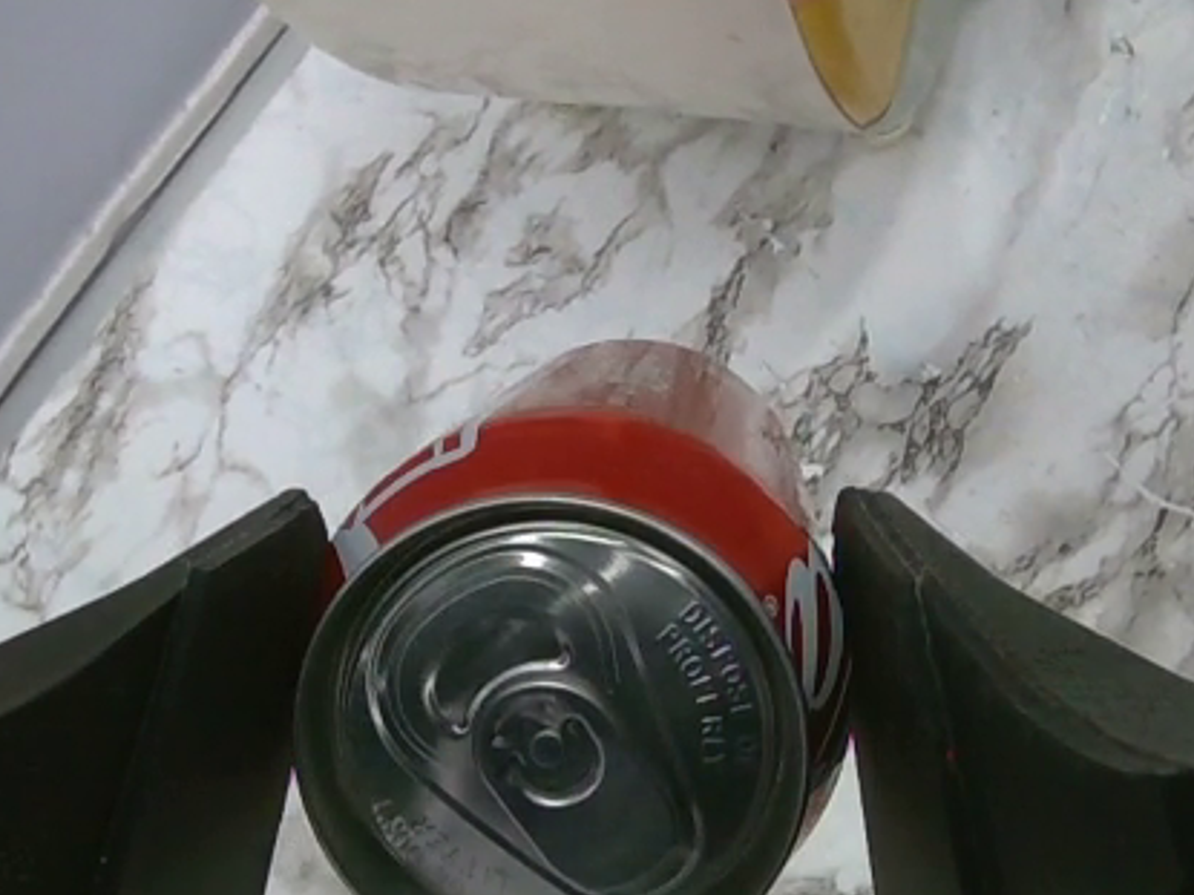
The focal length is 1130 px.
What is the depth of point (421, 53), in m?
0.336
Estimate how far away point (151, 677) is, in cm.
9.2
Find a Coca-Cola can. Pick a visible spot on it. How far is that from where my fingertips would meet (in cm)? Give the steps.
Where the fingertips would meet: at (580, 515), depth ≈ 14.9 cm
Coca-Cola can: at (571, 749), depth ≈ 11.5 cm
Forward = object depth - fingertip depth = 11.5 - 14.9 = -3.4 cm
Right of the fingertips ≈ 0.1 cm
Down from the fingertips ≈ 2.0 cm
Straight-line distance = √(forward² + right² + down²) = √((-3.4)² + 0.1² + 2.0²) = 3.9 cm
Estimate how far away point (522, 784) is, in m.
0.116
